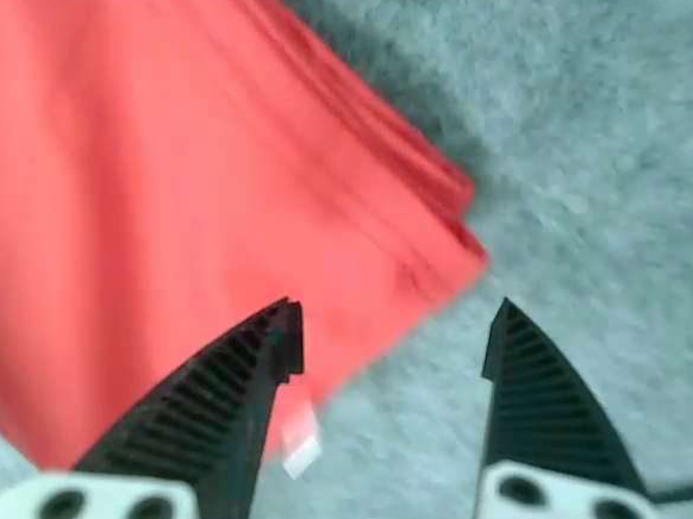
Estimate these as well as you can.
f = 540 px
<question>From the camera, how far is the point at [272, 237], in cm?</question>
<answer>17.1 centimetres</answer>
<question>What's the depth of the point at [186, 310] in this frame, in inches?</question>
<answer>7.3 inches</answer>
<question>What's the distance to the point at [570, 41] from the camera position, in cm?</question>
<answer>14.0 centimetres</answer>
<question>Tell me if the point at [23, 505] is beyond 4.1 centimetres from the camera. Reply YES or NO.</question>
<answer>YES</answer>
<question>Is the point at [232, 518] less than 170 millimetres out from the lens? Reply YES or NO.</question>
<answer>YES</answer>
